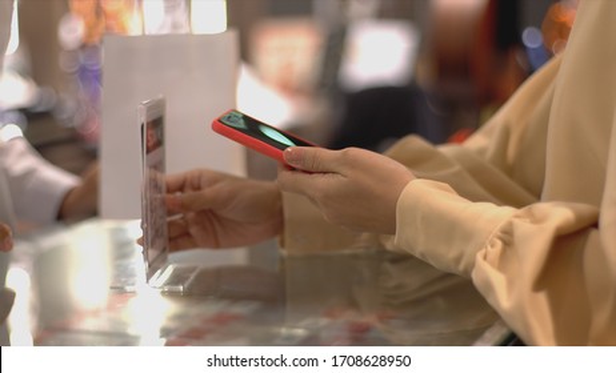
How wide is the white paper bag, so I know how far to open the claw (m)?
0.21
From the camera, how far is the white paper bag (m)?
1.92
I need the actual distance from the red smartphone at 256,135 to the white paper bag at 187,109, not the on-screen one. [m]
0.31
